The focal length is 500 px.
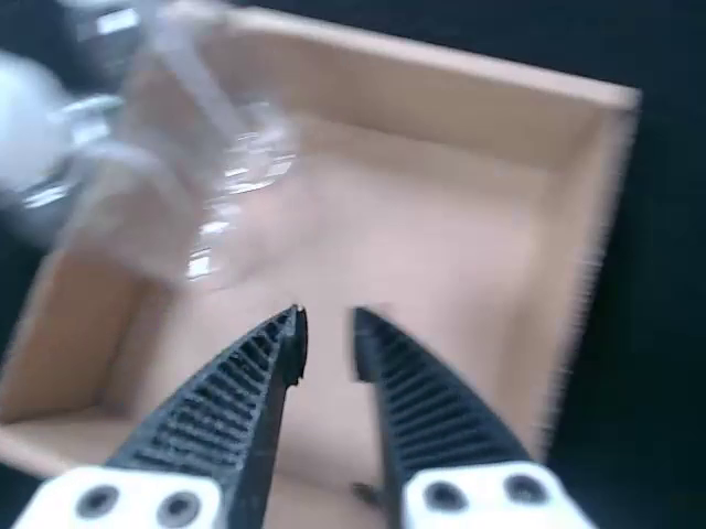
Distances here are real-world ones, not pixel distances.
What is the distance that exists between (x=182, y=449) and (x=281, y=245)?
0.398 feet

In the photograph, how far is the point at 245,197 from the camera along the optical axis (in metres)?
0.208

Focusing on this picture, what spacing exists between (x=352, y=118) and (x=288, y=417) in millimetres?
119

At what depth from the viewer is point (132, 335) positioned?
0.673 feet

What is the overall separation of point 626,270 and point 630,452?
0.211ft

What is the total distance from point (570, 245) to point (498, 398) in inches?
2.41

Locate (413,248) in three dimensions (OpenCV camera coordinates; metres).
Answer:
(0.026, -0.004, 0.195)

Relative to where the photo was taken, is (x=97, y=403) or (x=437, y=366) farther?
(x=97, y=403)

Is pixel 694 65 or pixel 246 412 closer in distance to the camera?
pixel 246 412

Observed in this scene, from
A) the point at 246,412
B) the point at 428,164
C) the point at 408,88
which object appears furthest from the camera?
the point at 428,164

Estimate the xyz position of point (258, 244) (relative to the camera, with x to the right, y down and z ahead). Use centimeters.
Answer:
(-3.6, -0.6, 20.4)

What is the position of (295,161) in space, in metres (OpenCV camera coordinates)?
(-0.021, -0.041, 0.208)

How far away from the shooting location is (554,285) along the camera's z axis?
0.520ft

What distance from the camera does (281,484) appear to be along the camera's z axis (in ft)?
0.591

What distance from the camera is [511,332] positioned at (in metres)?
0.183

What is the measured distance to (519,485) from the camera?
7.9 cm

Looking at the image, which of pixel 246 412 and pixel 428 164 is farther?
pixel 428 164

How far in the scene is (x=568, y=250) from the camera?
0.509 feet

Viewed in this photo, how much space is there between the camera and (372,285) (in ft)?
0.637

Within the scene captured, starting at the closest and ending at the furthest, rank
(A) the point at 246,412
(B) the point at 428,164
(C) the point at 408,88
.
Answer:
(A) the point at 246,412, (C) the point at 408,88, (B) the point at 428,164

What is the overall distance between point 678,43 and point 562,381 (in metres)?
0.144

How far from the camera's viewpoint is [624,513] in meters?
0.170

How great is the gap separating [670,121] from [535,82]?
0.278 ft
